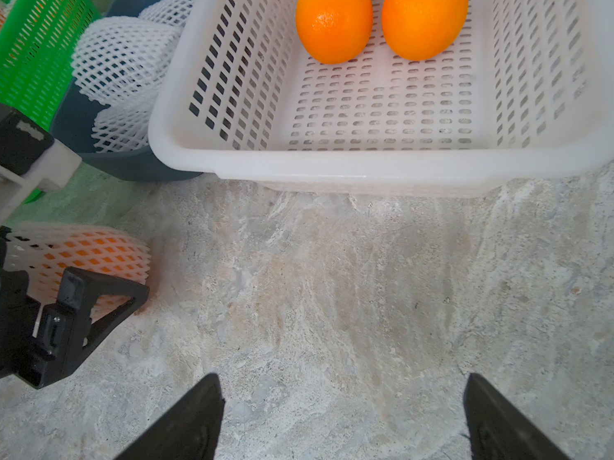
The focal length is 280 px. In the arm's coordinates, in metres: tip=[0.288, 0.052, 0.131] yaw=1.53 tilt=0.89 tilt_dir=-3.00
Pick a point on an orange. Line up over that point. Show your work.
Orange: pixel (426, 1)
Where the gripper would land: (376, 371)
Offset right in the picture ≈ 0.061 m
Offset up in the picture ≈ 0.264 m
Picture right, in the arm's axes = (cos(yaw), sin(yaw)) = (cos(1.53), sin(1.53)) = (0.041, 0.999)
Picture up, in the arm's axes = (-sin(yaw), cos(yaw)) = (-0.999, 0.041)
Move = offset right × picture right + offset up × picture up = 0.061 × (0.041, 0.999) + 0.264 × (-0.999, 0.041) = (-0.261, 0.072) m
New position = tip + move = (0.288, 0.052) + (-0.261, 0.072) = (0.027, 0.124) m
Length of the move = √((-0.261)² + 0.072²) = 0.271 m
Lined up already (within 0.02 m)? 0.271 ≥ 0.02, so no
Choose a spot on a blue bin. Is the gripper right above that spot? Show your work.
Blue bin: pixel (135, 165)
Where the gripper would land: (376, 371)
Offset right in the picture ≈ -0.218 m
Offset up in the picture ≈ 0.164 m
Picture right, in the arm's axes = (cos(yaw), sin(yaw)) = (cos(1.53), sin(1.53)) = (0.041, 0.999)
Picture up, in the arm's axes = (-sin(yaw), cos(yaw)) = (-0.999, 0.041)
Move = offset right × picture right + offset up × picture up = -0.218 × (0.041, 0.999) + 0.164 × (-0.999, 0.041) = (-0.173, -0.211) m
New position = tip + move = (0.288, 0.052) + (-0.173, -0.211) = (0.115, -0.159) m
Length of the move = √((-0.173)² + (-0.211)²) = 0.273 m
Lined up (within 0.02 m)? 0.273 ≥ 0.02, so no
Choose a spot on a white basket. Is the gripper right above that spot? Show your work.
White basket: pixel (528, 102)
Where the gripper would land: (376, 371)
Offset right in the picture ≈ 0.116 m
Offset up in the picture ≈ 0.157 m
Picture right, in the arm's axes = (cos(yaw), sin(yaw)) = (cos(1.53), sin(1.53)) = (0.041, 0.999)
Picture up, in the arm's axes = (-sin(yaw), cos(yaw)) = (-0.999, 0.041)
Move = offset right × picture right + offset up × picture up = 0.116 × (0.041, 0.999) + 0.157 × (-0.999, 0.041) = (-0.152, 0.122) m
New position = tip + move = (0.288, 0.052) + (-0.152, 0.122) = (0.136, 0.174) m
Length of the move = √((-0.152)² + 0.122²) = 0.195 m
Lined up (within 0.02 m)? 0.195 ≥ 0.02, so no
